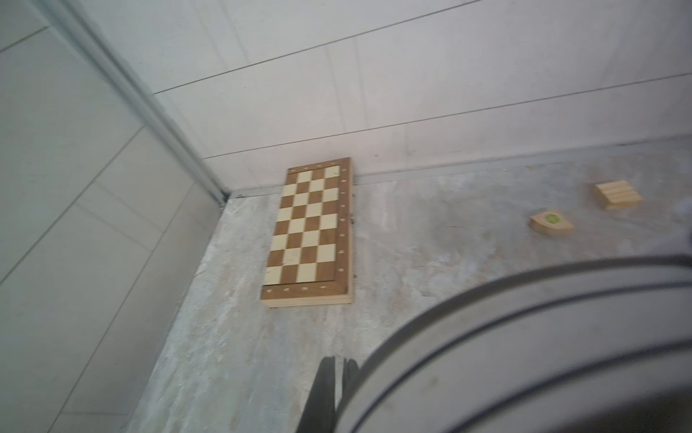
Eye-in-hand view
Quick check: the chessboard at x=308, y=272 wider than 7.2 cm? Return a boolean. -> true
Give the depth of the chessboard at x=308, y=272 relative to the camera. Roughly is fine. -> ~32 cm
